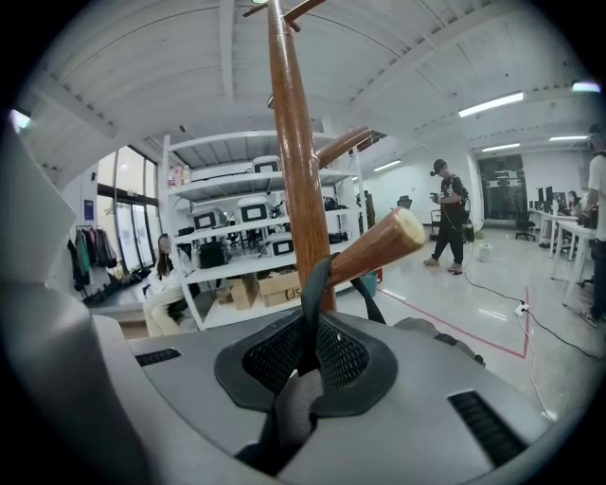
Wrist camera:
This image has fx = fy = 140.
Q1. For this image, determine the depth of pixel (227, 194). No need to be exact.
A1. 1.5 metres

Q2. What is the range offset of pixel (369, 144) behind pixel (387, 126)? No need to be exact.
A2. 1.9 metres

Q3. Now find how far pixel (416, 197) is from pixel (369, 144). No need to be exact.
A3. 2.4 metres

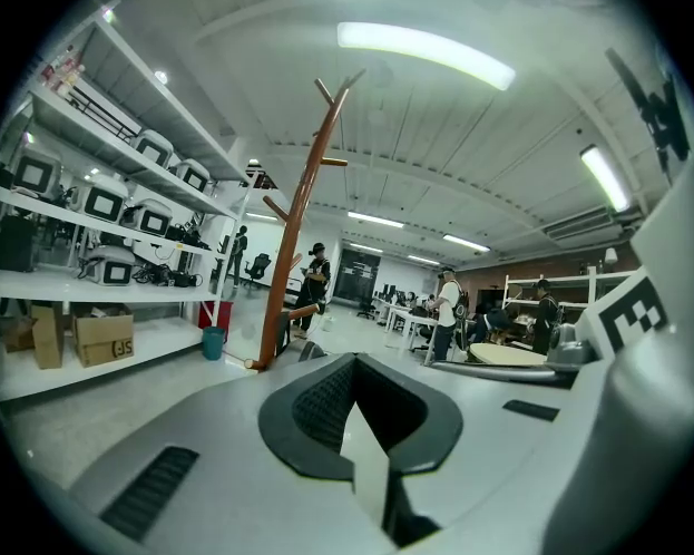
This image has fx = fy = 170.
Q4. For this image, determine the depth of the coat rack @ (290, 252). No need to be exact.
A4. 0.3 metres

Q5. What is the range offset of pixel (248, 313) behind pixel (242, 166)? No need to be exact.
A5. 1.1 metres

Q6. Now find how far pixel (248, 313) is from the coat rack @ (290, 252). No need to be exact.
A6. 3.3 metres

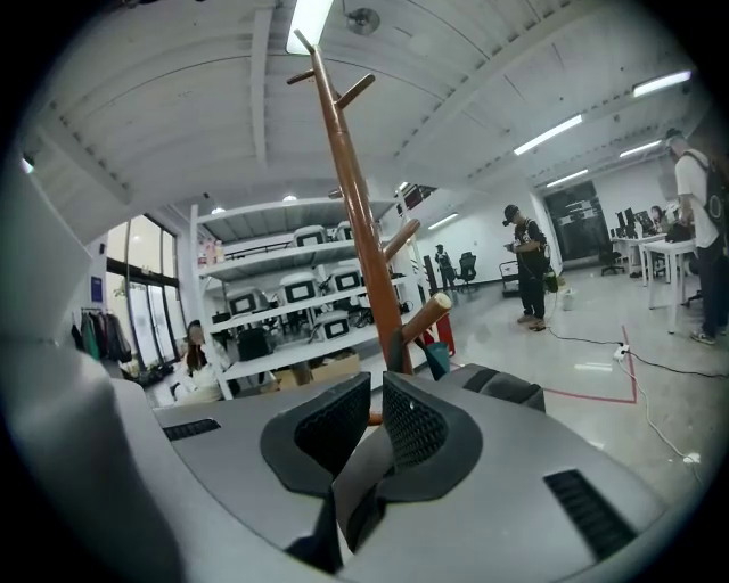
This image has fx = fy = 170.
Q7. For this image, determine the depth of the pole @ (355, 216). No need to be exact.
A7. 0.2 metres

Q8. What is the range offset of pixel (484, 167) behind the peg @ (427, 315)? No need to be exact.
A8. 2.7 metres

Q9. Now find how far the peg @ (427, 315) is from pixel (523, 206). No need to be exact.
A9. 4.9 metres

